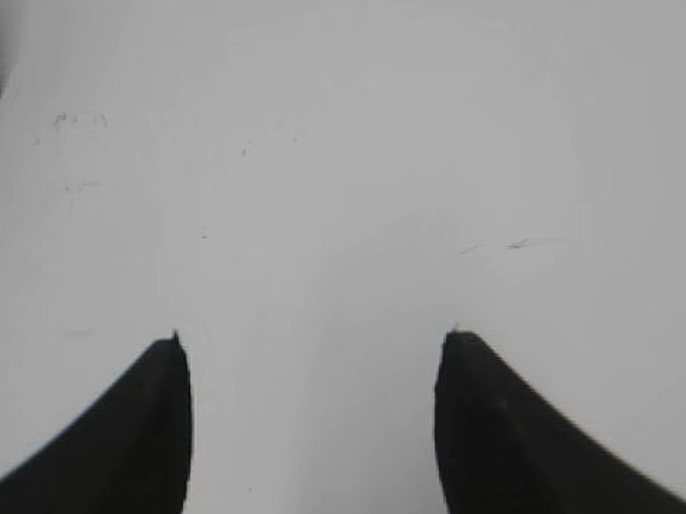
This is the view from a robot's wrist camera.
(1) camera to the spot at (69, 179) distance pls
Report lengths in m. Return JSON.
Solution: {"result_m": 0.420}
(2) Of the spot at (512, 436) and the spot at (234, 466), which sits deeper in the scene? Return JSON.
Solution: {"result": "spot at (234, 466)"}
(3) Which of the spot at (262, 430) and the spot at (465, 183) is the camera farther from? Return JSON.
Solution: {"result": "spot at (465, 183)"}
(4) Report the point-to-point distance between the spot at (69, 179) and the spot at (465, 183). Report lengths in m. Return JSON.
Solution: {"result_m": 0.236}
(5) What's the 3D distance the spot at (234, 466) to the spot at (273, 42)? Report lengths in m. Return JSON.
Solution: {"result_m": 0.295}
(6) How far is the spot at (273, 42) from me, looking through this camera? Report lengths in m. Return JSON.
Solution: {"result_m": 0.493}
